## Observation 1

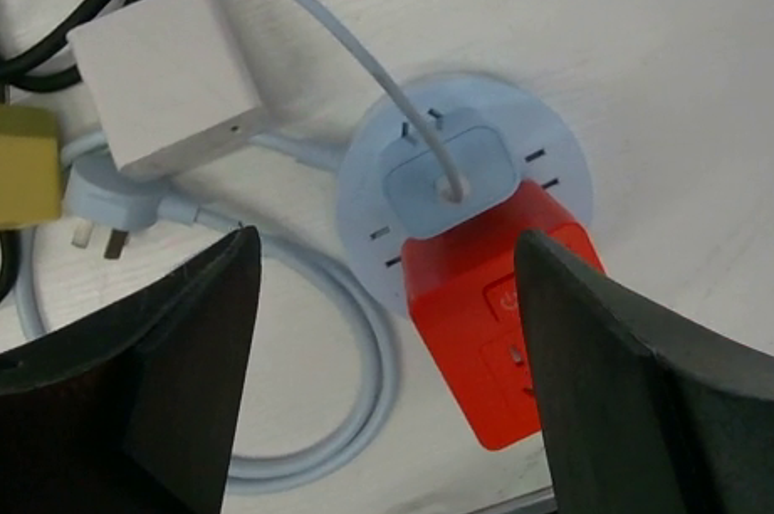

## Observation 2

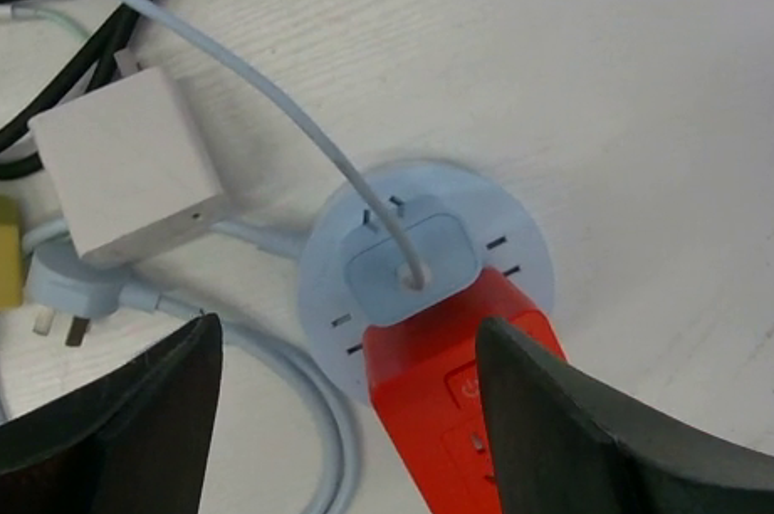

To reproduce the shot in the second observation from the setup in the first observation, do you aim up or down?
Up.
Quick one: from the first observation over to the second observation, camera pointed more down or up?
Up.
